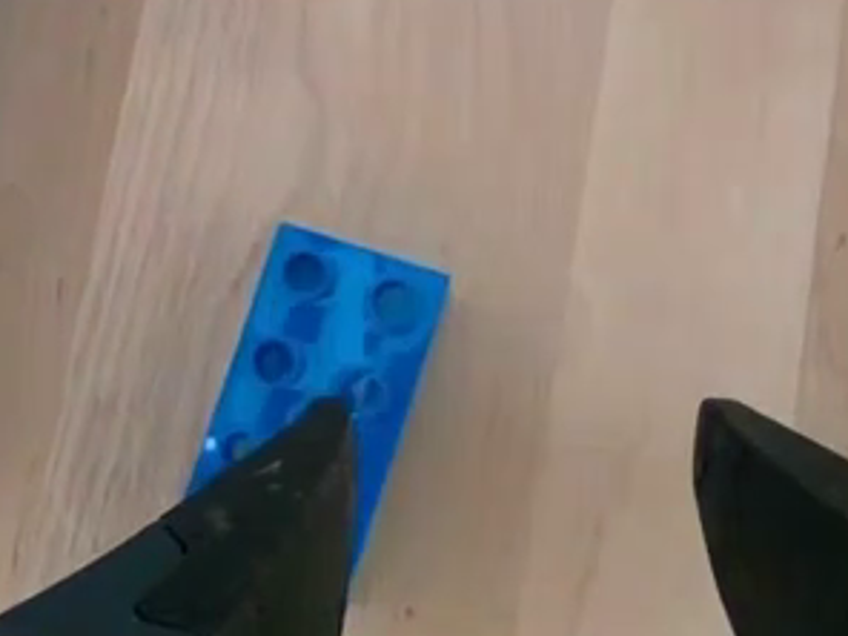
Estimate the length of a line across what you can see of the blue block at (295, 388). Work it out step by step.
Real size ≈ 3.1 cm
Opposite edges: (230, 367), (404, 425)
Size in the image = sqrt((404 - 230)^2 + (425 - 367)^2) = 183 px
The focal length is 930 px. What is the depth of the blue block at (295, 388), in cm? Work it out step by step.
Depth = focal length * real size / size in the image = 930 * 3.1 / 183 = 15.8 cm
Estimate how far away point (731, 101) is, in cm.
18.3
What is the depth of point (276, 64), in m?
0.185
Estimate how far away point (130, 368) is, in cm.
17.8
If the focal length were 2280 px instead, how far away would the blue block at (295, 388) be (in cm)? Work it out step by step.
Depth = focal length * real size / size in the image = 2280 * 3.1 / 183 = 38.6 cm
